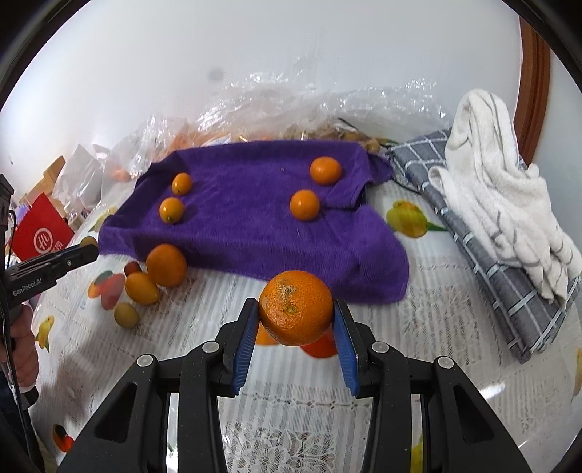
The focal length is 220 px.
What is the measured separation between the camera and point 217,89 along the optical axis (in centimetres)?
35.3

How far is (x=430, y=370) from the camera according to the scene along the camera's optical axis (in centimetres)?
6.4

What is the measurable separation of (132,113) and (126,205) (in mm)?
363

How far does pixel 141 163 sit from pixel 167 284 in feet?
1.034

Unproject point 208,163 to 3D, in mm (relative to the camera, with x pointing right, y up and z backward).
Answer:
(-148, 144, -345)

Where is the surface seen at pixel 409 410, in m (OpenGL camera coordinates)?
(0.032, -0.046, -0.045)

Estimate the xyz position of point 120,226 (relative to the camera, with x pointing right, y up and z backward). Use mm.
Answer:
(-243, 30, -242)

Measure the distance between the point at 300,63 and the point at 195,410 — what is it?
0.399m

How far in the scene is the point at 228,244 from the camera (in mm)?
185

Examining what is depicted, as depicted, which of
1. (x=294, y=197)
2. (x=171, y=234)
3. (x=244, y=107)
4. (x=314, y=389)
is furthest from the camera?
(x=244, y=107)

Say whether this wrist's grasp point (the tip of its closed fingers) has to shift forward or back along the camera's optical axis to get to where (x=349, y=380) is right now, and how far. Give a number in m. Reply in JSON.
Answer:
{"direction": "back", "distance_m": 0.058}

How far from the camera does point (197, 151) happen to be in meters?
0.343

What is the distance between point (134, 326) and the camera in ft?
0.570

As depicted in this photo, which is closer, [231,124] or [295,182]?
[295,182]

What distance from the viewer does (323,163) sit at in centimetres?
26.5

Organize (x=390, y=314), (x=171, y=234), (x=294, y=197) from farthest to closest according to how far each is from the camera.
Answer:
(x=294, y=197), (x=171, y=234), (x=390, y=314)

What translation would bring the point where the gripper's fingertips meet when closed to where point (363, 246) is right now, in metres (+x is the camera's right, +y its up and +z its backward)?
(0.050, 0.037, -0.033)

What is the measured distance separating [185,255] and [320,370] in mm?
163

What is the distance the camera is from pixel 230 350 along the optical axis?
0.245 feet

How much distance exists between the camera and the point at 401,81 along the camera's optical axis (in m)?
0.293

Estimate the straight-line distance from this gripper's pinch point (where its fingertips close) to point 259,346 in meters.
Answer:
0.058

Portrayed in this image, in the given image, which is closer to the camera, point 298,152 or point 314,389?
point 314,389

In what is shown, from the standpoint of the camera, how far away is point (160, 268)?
18.0cm

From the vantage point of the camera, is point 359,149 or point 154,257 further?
point 359,149

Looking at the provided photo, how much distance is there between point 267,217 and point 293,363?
0.514ft

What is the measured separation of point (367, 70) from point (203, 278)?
1.368ft

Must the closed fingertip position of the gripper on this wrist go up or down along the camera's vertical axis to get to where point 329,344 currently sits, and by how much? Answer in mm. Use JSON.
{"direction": "down", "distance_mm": 36}
